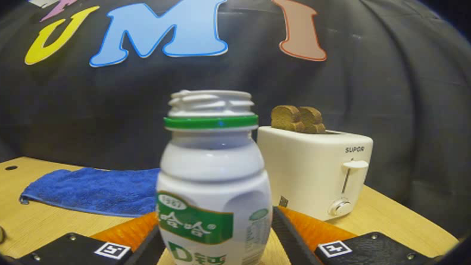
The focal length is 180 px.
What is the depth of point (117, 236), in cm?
8.9
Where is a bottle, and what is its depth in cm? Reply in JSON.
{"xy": [214, 189], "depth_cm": 7.8}
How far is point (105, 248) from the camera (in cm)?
6.6
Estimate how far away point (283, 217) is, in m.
0.115
